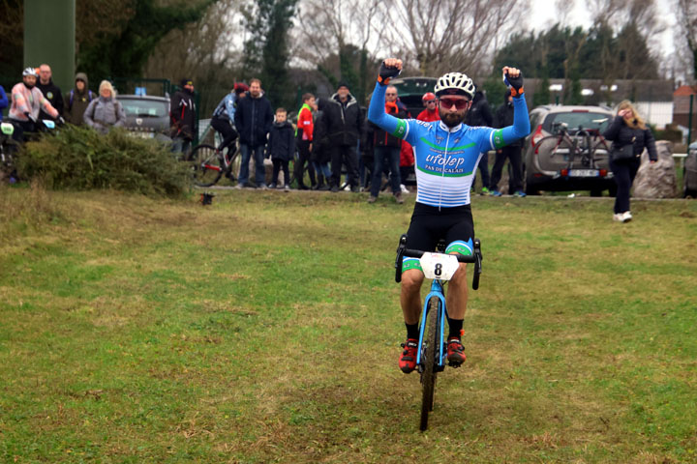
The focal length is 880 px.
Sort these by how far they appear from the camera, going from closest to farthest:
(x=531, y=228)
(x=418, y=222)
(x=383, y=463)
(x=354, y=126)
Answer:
(x=383, y=463) → (x=418, y=222) → (x=531, y=228) → (x=354, y=126)

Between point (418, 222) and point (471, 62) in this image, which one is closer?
point (418, 222)

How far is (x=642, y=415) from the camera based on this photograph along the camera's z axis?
18.0ft

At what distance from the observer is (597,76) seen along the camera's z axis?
169 ft

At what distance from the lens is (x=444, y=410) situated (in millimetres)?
5574

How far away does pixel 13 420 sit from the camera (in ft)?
16.7

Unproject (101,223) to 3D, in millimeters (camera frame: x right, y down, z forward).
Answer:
(-3359, -112, 11945)

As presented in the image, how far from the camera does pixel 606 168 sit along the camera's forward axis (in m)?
17.7

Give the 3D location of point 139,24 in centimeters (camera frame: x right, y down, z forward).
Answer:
(-871, -867, 3675)

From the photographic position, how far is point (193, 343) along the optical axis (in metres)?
6.89

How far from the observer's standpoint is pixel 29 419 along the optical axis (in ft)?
16.8

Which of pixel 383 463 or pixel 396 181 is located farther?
pixel 396 181

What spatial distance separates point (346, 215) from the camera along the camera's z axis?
15.2 m

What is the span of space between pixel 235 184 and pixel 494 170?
561cm

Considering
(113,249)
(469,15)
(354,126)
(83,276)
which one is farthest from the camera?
(469,15)

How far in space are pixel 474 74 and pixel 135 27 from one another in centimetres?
1432

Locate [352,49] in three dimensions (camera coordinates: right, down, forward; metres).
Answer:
(0.21, -8.71, 41.97)

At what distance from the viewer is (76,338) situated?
22.6ft

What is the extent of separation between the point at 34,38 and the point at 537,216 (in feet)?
35.8

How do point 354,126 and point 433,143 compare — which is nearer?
point 433,143

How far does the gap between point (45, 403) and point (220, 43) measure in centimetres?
4549

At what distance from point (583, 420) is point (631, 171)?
9739 millimetres

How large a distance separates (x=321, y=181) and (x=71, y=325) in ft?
38.7
